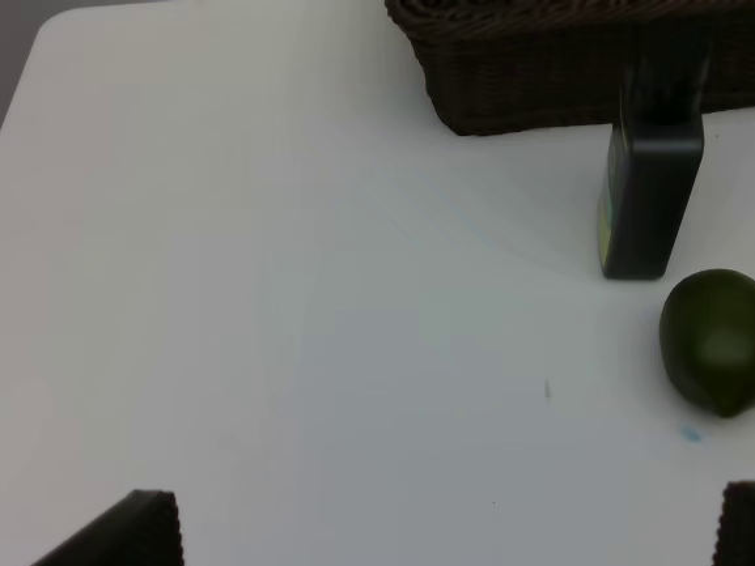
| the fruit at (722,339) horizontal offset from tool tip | 0.135m to the right |
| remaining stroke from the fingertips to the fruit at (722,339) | 0.233m |
